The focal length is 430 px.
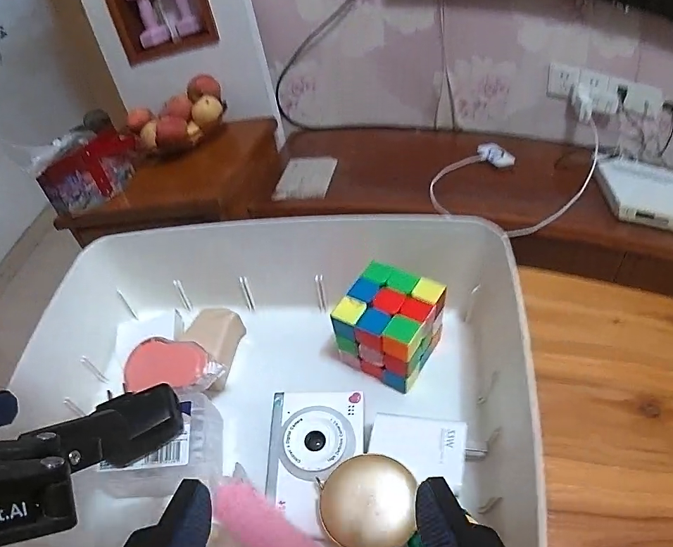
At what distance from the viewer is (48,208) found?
190.6 centimetres

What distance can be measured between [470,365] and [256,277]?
0.169m

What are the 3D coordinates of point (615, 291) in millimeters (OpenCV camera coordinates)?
(247, 2, 330)

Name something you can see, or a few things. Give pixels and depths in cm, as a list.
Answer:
- gold ball [369,504]: 19.1 cm
- blurred pink hair roller [281,543]: 18.4 cm

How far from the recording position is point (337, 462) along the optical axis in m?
0.223

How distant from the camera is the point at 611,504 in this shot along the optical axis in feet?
0.675

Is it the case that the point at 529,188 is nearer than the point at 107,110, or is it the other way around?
the point at 529,188

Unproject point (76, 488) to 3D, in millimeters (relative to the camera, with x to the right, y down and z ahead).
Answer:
(-194, 149, 249)

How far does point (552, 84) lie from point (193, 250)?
1066mm

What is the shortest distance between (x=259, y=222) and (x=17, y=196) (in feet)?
6.905

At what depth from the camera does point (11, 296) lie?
1.565m

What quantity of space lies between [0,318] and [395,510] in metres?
1.962

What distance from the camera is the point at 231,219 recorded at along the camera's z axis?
896 mm

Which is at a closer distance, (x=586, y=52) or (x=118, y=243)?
(x=118, y=243)

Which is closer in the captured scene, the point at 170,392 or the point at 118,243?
the point at 170,392

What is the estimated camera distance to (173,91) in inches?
42.53

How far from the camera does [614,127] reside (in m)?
0.987

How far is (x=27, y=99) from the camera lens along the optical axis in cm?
167.5
